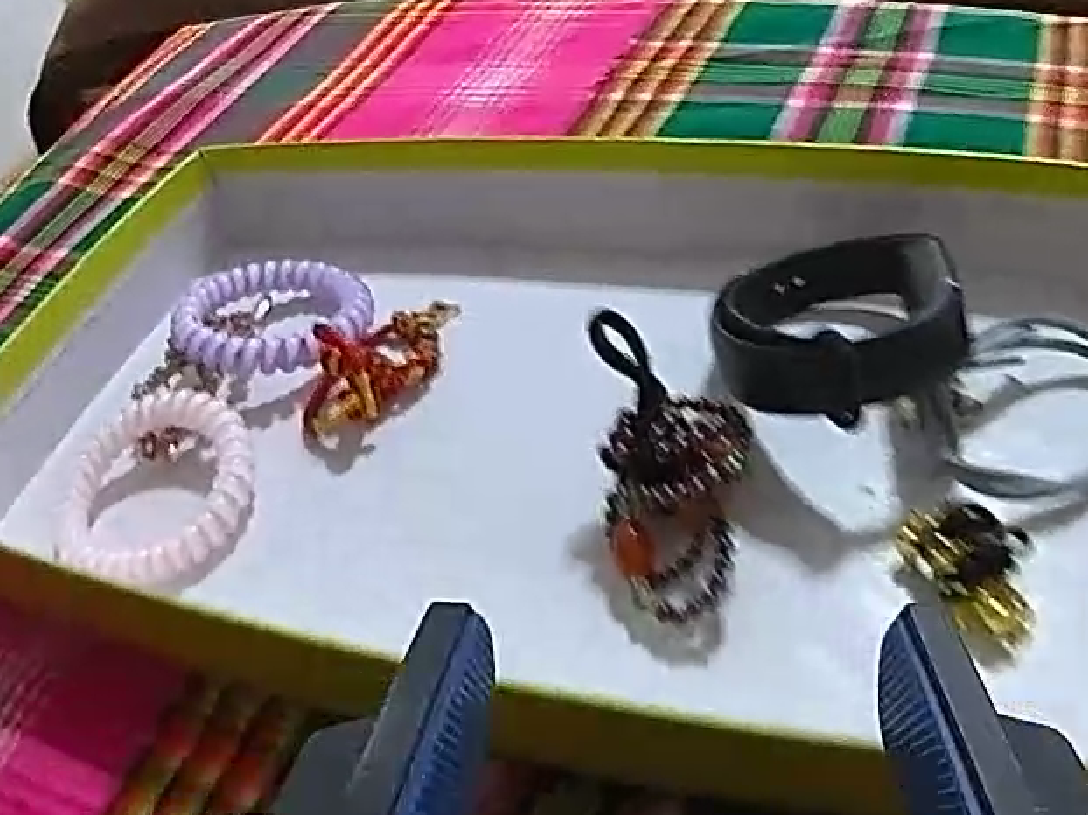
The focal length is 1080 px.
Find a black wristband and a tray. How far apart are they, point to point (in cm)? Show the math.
Black wristband: pixel (777, 369), depth ≈ 20.7 cm
Tray: pixel (476, 497), depth ≈ 22.7 cm
Offset across the image ≈ 6.8 cm
Depth offset = 22.7 − 20.7 = 2.0 cm
Distance = √(offset across the image² + depth offset²) = √(6.8² + 2.0²) = 7.1 cm
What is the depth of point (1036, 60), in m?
0.341
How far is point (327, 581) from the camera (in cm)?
21.4
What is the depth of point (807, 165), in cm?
25.8
